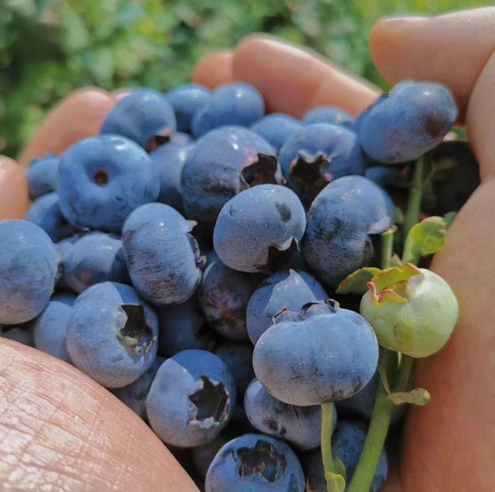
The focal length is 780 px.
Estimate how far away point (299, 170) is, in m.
0.123
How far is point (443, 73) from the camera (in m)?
0.129
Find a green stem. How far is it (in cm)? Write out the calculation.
Location: (415, 196)
Opposite edges: (404, 240), (422, 155)
Size in the image = √((422 − 404)² + (240 − 155)²) = 87 px
Actual size ≈ 1.4 cm
Distance = focal length × actual size / size in the image = 780 × 1.4 / 87 = 12.6 cm
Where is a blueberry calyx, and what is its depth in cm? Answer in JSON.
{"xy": [136, 331], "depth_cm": 11.2}
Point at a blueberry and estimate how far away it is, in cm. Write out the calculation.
Location: (316, 355)
Opposite edges: (254, 368), (377, 342)
Size in the image = √((377 − 254)² + (368 − 342)²) = 126 px
Actual size ≈ 1.5 cm
Distance = focal length × actual size / size in the image = 780 × 1.5 / 126 = 9.3 cm
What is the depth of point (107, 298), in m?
0.110
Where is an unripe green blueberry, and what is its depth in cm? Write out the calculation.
Location: (409, 309)
Opposite edges: (369, 282), (449, 336)
Size in the image = √((449 − 369)² + (336 − 282)²) = 97 px
Actual size ≈ 1.3 cm
Distance = focal length × actual size / size in the image = 780 × 1.3 / 97 = 10.5 cm
